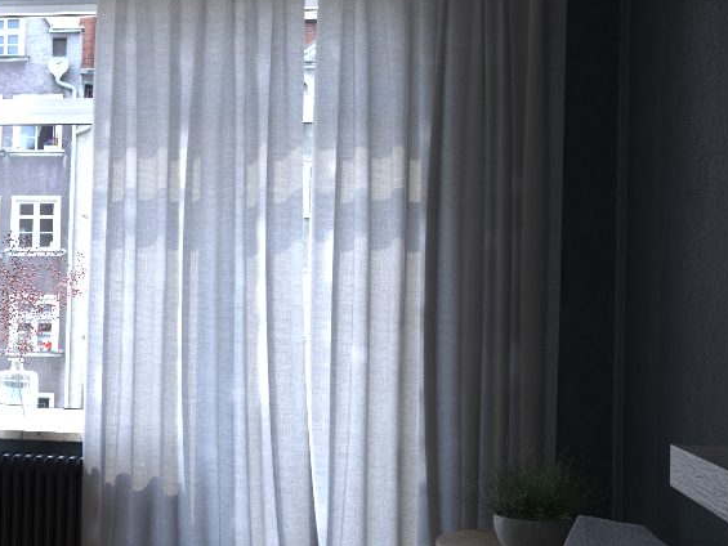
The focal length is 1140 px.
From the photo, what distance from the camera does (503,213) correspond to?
4.33 meters

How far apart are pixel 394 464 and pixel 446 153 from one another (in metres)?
1.20

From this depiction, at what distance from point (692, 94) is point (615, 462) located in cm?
170

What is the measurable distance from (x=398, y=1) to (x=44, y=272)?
1887 millimetres

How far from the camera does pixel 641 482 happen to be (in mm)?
3910

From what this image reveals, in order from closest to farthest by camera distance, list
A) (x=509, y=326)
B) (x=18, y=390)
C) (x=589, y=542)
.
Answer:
(x=589, y=542), (x=509, y=326), (x=18, y=390)

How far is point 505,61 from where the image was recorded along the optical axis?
4371 mm

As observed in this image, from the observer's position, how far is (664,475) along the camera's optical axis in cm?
353

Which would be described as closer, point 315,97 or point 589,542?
point 589,542

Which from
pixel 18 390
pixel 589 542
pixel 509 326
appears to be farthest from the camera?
pixel 18 390

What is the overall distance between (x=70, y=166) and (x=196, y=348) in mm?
1113

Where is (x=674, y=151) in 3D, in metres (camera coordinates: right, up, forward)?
(0.91, 0.36, 3.51)

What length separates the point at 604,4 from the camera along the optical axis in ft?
15.0

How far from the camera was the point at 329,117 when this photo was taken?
4446 millimetres

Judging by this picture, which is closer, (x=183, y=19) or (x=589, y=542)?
(x=589, y=542)

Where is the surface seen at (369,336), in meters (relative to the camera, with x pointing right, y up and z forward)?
(0.02, -0.24, 4.36)

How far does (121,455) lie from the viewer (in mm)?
4427

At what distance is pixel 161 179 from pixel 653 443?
2.09m

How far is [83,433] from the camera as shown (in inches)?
180

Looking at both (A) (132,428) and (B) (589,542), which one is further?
(A) (132,428)

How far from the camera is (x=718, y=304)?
2923 mm

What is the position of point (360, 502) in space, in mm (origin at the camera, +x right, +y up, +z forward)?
(-15, -879, 4361)

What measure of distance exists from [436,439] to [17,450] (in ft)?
5.72
